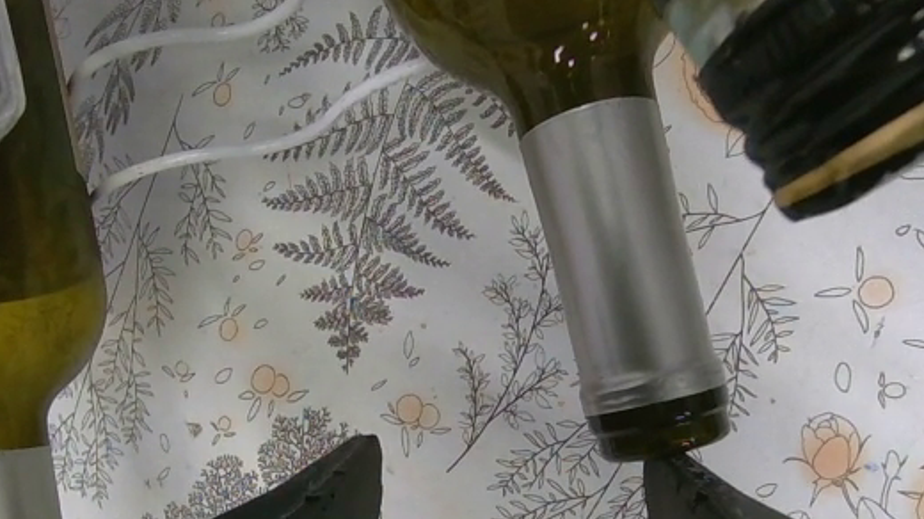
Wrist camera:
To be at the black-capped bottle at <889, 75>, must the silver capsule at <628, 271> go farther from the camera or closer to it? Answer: closer
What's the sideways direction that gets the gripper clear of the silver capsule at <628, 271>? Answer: left
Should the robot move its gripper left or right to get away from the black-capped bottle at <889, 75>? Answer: left
